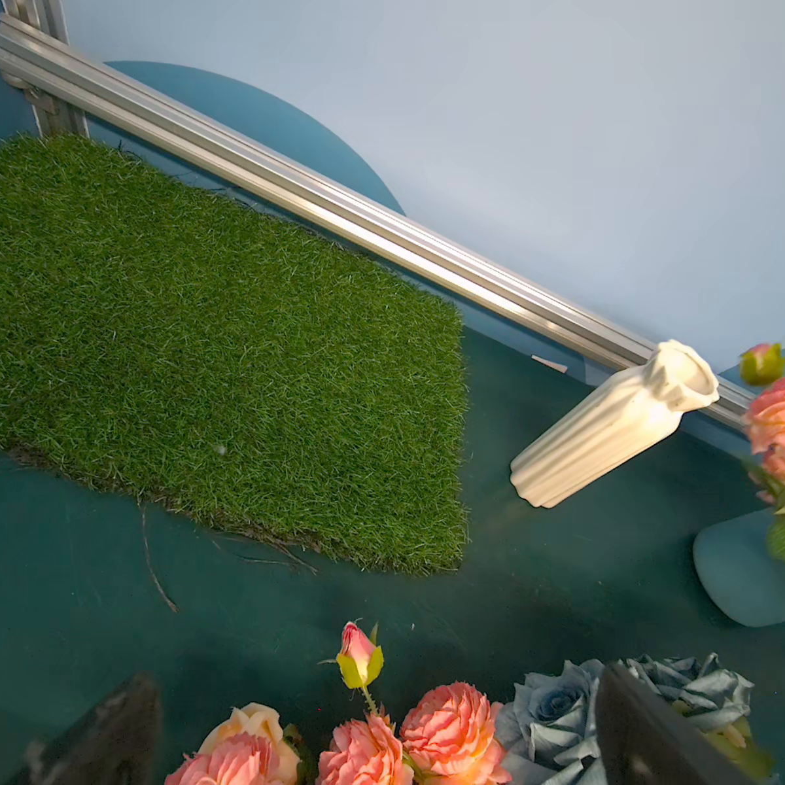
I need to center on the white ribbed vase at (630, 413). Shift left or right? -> right
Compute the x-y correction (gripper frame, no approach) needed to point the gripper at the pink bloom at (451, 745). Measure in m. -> 0.044 meters right, 0.181 meters down
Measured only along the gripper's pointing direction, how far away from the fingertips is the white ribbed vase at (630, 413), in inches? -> 8.5 inches
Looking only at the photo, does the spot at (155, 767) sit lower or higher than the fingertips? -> lower
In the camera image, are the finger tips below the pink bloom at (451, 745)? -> no
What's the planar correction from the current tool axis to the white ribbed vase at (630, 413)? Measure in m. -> 0.180 meters right, 0.045 meters down
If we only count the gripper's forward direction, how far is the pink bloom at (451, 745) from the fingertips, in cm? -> 8.6 centimeters
